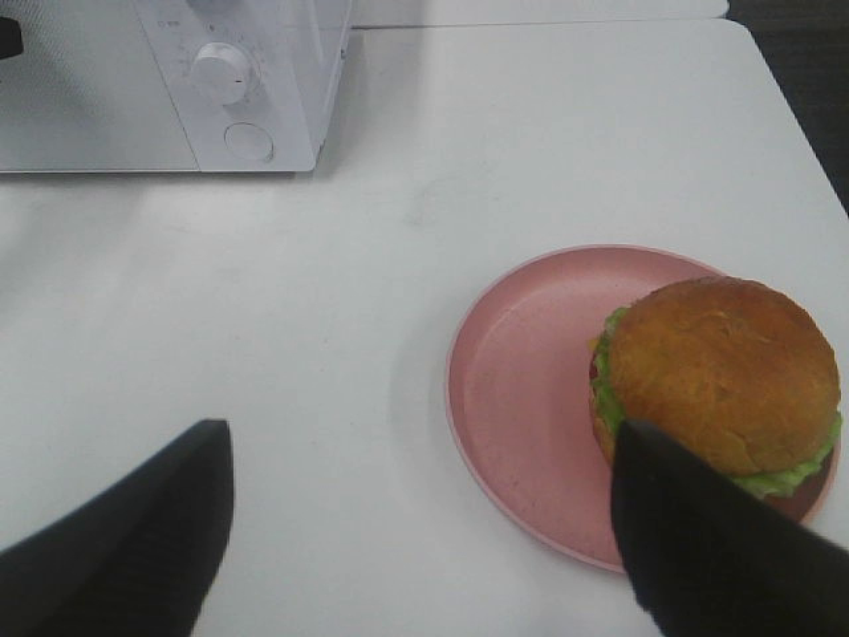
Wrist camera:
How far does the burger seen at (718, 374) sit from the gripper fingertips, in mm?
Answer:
218mm
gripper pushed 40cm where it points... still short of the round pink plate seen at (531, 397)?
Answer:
Nope
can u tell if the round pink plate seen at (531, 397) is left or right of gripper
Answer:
Right
